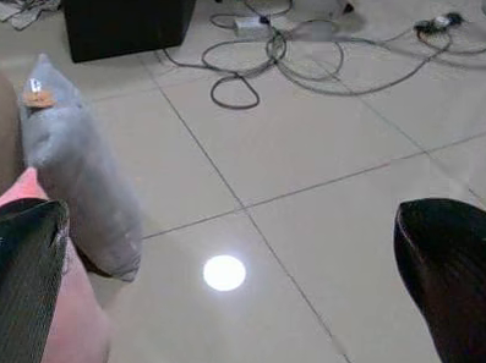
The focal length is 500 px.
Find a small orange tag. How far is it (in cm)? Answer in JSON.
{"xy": [36, 99], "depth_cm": 78.7}
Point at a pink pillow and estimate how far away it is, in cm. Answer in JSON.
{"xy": [76, 346], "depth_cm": 72.0}
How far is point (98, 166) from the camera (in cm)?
82.4
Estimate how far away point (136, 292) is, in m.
0.95
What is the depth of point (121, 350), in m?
0.86
